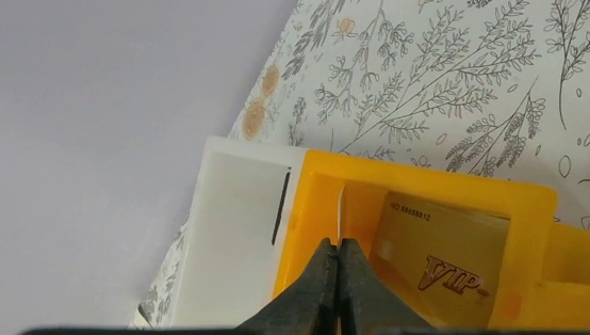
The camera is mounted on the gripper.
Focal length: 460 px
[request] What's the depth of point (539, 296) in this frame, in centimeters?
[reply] Around 12.2 cm
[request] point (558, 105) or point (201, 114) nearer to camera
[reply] Point (558, 105)
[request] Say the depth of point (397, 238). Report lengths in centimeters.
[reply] Around 21.1 cm
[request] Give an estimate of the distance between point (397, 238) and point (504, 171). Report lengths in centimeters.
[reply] Around 6.3 cm
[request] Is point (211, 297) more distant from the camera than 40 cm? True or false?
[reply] False
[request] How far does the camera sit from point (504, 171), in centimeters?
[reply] Around 21.8 cm
